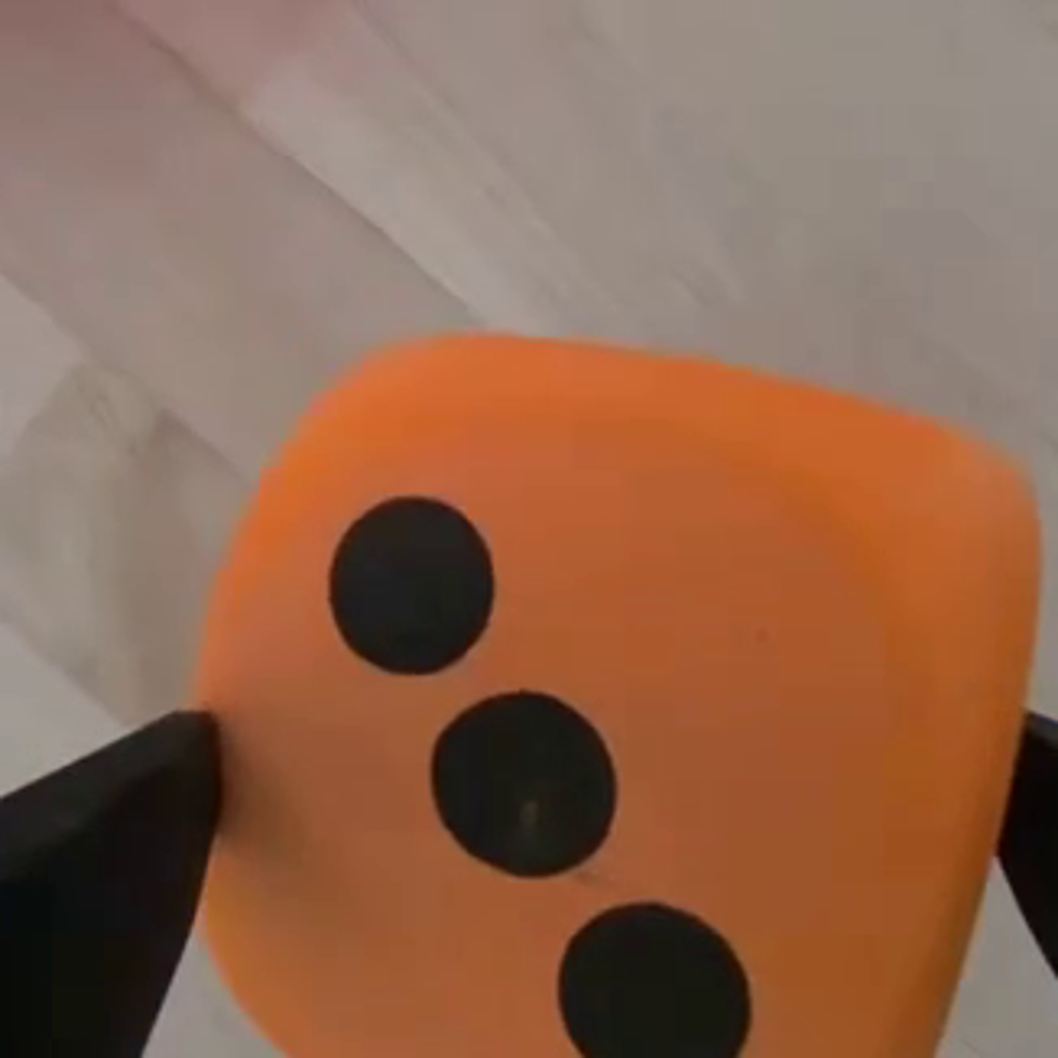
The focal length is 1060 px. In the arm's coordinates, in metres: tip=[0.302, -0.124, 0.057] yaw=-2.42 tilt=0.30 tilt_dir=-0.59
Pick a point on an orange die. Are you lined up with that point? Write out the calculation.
Orange die: at (618, 647)
Where the gripper would land: (616, 760)
Gap right in the picture ≈ 0.000 m
Gap up in the picture ≈ 0.013 m
Picture right, in the arm's axes = (cos(yaw), sin(yaw)) = (cos(-2.42), sin(-2.42)) = (-0.751, -0.661)
Picture up, in the arm's axes = (-sin(yaw), cos(yaw)) = (0.661, -0.751)
Move = gap right × picture right + gap up × picture up = 0.000 × (-0.751, -0.661) + 0.013 × (0.661, -0.751) = (0.009, -0.010) m
New position = tip + move = (0.302, -0.124) + (0.009, -0.010) = (0.311, -0.134) m
Length of the move = √(0.009² + (-0.010)²) = 0.013 m
Lined up (within 0.02 m)? 0.013 < 0.02, so yes
